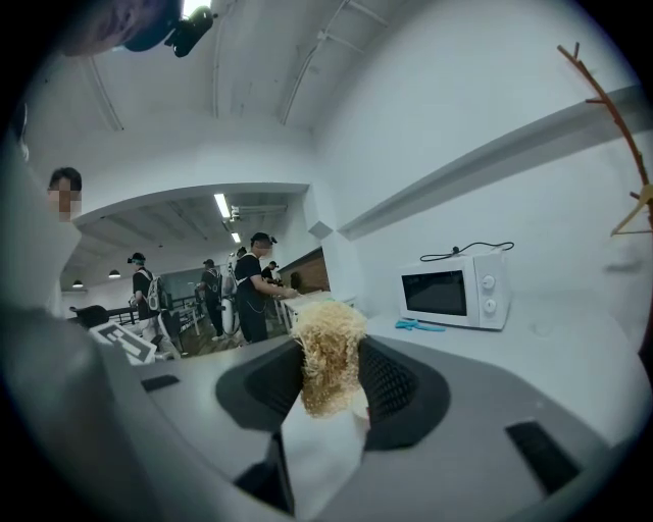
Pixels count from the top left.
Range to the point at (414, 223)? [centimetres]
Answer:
I'd say 102.8 cm.
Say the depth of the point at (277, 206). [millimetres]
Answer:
Roughly 3512 mm.
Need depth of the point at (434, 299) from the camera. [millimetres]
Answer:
Estimated at 518 mm.
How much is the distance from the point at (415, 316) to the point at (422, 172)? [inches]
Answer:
I'd say 31.5 in.
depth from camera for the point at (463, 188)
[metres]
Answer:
The depth is 0.681 m.
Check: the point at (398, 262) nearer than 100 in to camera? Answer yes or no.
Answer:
Yes.
